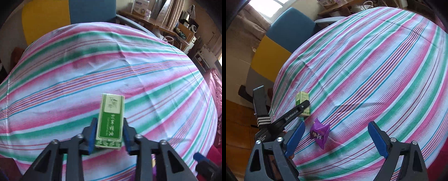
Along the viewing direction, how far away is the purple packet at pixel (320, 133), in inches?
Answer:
6.2 inches
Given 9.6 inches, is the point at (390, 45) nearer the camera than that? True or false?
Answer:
true
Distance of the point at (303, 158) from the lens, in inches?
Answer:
7.8 inches
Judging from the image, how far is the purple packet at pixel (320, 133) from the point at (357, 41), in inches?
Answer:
10.4 inches
